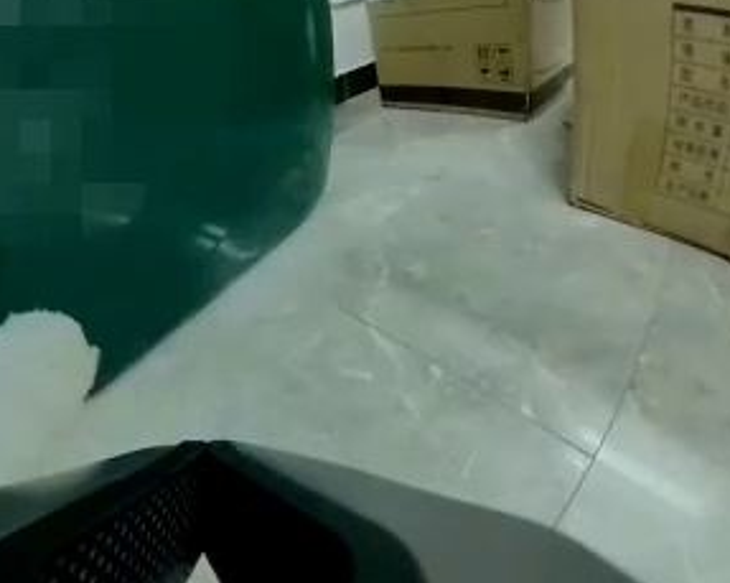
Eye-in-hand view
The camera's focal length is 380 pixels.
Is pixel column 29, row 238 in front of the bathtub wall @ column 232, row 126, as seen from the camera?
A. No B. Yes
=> B
